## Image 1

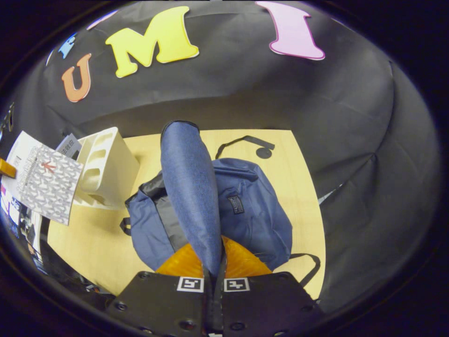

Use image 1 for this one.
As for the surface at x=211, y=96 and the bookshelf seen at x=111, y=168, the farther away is the surface at x=211, y=96.
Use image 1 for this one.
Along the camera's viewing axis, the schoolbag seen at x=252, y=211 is 33.7 cm out.
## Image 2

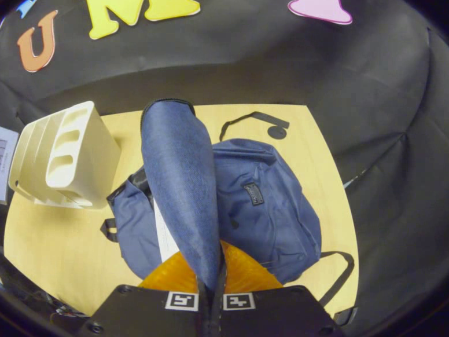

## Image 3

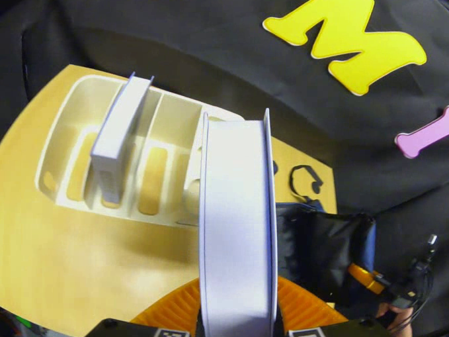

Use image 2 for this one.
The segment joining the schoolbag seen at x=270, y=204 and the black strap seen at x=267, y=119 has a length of 32.9 cm.
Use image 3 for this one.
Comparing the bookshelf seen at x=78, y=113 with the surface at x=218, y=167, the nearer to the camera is the surface at x=218, y=167.
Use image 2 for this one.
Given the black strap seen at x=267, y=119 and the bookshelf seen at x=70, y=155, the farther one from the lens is the black strap.
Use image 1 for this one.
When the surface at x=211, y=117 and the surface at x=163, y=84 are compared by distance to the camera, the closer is the surface at x=163, y=84.
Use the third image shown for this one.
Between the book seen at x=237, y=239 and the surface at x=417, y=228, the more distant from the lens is the surface at x=417, y=228.
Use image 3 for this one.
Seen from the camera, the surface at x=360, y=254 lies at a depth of 33.9 cm.
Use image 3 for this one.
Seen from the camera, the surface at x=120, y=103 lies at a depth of 24.2 cm.
